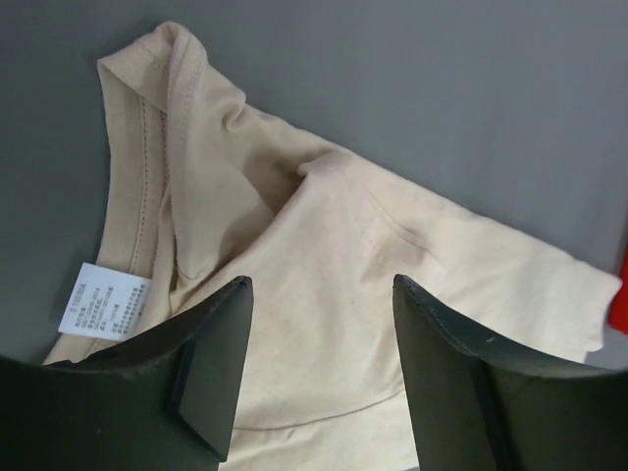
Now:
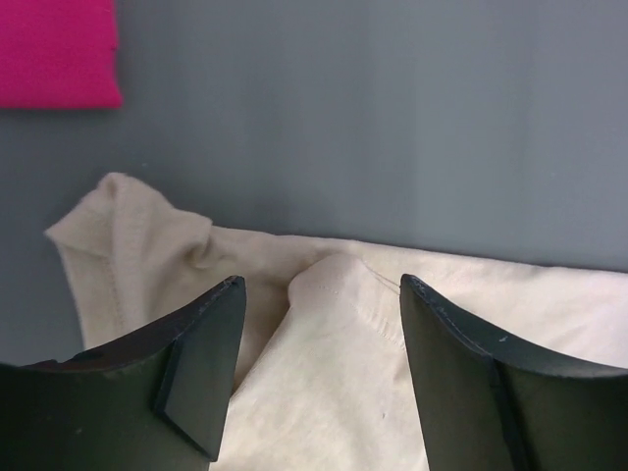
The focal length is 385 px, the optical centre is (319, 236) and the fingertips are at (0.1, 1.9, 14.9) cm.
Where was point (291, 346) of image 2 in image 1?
[293, 224]
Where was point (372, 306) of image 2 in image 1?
[355, 210]
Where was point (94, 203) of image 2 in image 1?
[151, 45]
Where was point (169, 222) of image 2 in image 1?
[212, 83]
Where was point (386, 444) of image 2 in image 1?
[350, 327]
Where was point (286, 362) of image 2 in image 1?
[287, 237]
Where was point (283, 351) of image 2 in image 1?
[286, 227]
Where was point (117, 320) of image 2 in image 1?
[143, 169]
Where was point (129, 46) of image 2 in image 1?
out of view
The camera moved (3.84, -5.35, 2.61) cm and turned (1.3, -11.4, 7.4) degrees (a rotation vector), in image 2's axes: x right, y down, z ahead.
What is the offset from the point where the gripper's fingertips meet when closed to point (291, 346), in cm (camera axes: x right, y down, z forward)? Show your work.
Same point in image 1: (293, 224)
Lens distortion: small
With the camera's turn undone = (293, 224) rotated by (-1.3, 11.4, -7.4) degrees = (369, 231)
Parallax in y = 231 - 346 = -115 px
Pixels from centre = 231 - 236 = -5 px
Depth = (focal length * move down - pixels from centre * move ahead) / parallax = (385 * (-5.35) - (-5) * 2.61) / (-115) = (-2059.75 - (-13.05)) / (-115) = -2046.7 / (-115) = 17.8 cm
Right of the camera = (x - centre x) * depth / focal length = (291 - 319) * 17.8 / 385 = -1.3 cm
Down from the camera = (y - centre y) * depth / focal length = (346 - 236) * 17.8 / 385 = 5.1 cm
Offset = (right, down, depth) - fingertips = (-1.3, 5.1, 17.8) - (0.1, 1.9, 14.9) = (-1.4, 3.2, 2.9) cm
Between the fingers? no
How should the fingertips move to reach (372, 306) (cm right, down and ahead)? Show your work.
Same point in image 1: (355, 210)
Lens distortion: small
With the camera's turn undone = (355, 210) rotated by (-1.3, 11.4, -7.4) degrees = (431, 208)
Parallax in y = 208 - 306 = -98 px
Pixels from centre = 208 - 236 = -28 px
Depth = (focal length * move down - pixels from centre * move ahead) / parallax = (385 * (-5.35) - (-28) * 2.61) / (-98) = (-2059.75 - (-73.08)) / (-98) = -1986.67 / (-98) = 20.3 cm
Right of the camera = (x - centre x) * depth / focal length = (372 - 319) * 20.3 / 385 = 2.8 cm
Down from the camera = (y - centre y) * depth / focal length = (306 - 236) * 20.3 / 385 = 3.7 cm
Offset = (right, down, depth) - fingertips = (2.8, 3.7, 20.3) - (0.1, 1.9, 14.9) = (2.7, 1.8, 5.4) cm
Between the fingers? no
